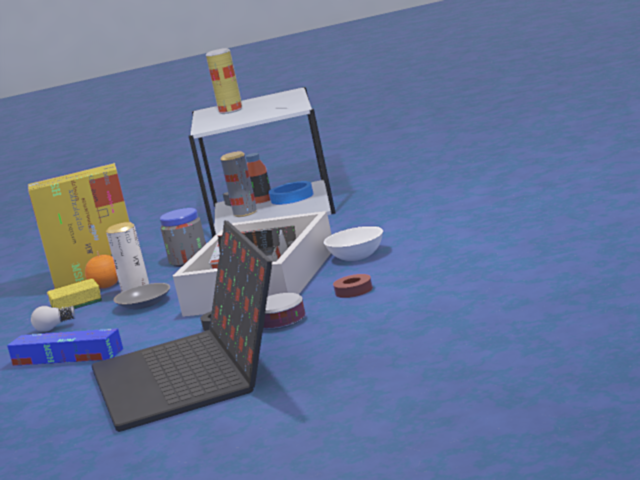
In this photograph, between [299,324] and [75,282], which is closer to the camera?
[299,324]

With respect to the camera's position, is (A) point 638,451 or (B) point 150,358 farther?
(B) point 150,358

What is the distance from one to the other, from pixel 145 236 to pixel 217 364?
968 mm

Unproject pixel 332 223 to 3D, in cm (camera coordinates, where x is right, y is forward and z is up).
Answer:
(2.5, 279.9, 3.3)

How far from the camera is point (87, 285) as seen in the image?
8.539ft

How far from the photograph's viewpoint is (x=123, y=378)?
2.124m

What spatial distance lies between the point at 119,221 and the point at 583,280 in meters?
0.978

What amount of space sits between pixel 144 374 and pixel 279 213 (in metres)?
0.876

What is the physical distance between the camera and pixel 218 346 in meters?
2.177

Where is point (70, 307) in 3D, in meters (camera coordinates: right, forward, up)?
(-0.449, 2.487, -0.121)

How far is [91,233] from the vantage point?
2701 millimetres

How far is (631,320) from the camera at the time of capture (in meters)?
1.955

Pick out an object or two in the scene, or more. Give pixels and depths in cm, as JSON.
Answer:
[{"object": "can", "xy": [224, 81], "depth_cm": 294.4}, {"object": "bottle", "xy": [258, 178], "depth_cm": 304.6}]

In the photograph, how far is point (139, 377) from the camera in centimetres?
211.3

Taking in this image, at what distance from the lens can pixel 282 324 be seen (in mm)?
2228

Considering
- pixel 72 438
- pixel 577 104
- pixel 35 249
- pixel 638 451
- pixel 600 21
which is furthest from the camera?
pixel 600 21

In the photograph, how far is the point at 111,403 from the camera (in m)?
2.030

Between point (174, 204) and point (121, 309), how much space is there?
0.768 metres
